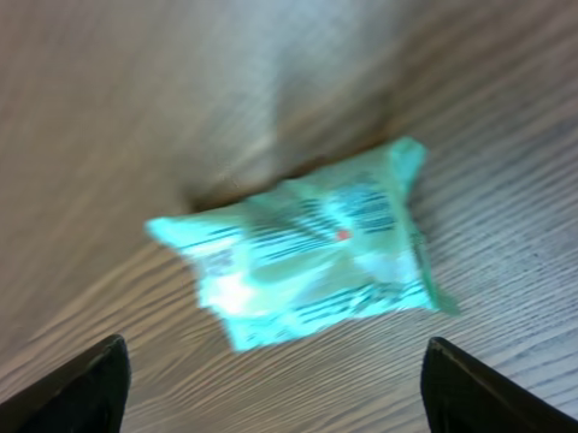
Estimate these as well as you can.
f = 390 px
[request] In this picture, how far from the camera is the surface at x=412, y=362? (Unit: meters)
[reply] 0.22 meters
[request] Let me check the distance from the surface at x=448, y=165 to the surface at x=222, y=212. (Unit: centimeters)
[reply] 10 centimeters
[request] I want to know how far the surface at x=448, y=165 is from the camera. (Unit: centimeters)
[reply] 17 centimeters
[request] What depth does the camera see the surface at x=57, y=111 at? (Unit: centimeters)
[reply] 19 centimeters
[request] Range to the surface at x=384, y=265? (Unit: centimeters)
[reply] 16 centimeters
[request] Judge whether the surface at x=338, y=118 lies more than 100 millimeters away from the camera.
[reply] yes
